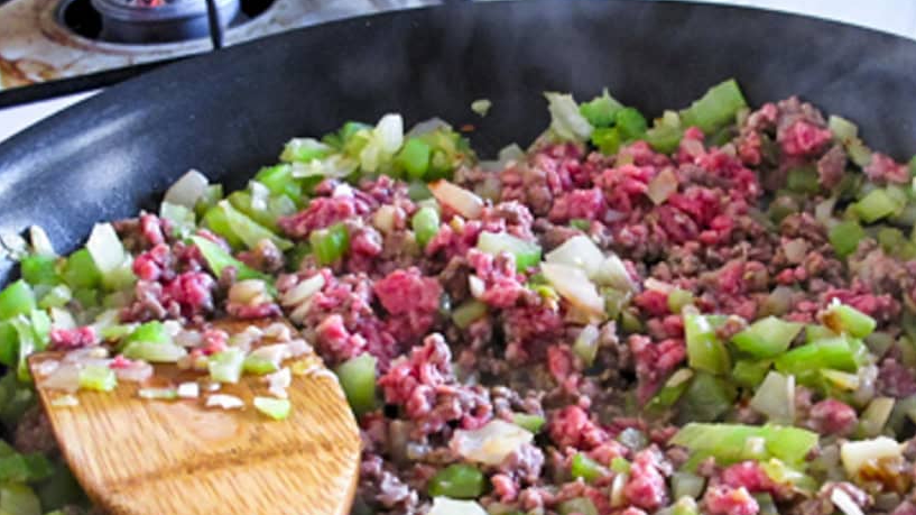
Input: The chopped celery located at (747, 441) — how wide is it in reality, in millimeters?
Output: 9 mm
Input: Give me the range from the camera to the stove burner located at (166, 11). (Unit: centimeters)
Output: 74.3 cm
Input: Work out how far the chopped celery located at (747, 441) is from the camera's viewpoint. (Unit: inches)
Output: 21.9 in
